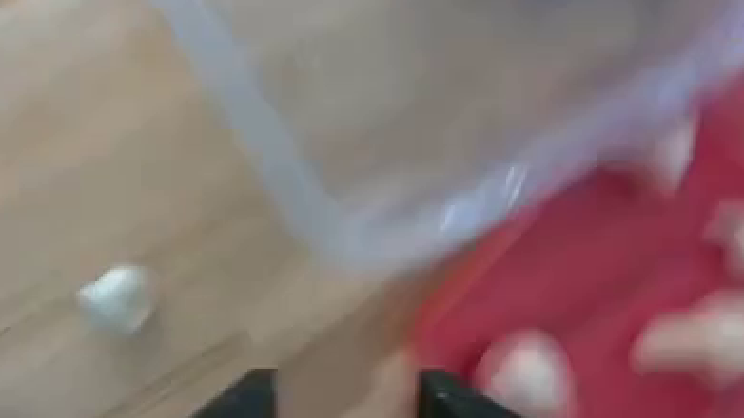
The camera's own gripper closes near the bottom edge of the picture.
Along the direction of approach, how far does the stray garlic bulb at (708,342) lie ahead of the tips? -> 217 millimetres
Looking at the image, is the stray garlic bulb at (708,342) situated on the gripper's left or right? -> right
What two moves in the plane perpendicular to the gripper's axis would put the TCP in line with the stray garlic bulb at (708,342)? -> right: 220 millimetres and down: 87 millimetres
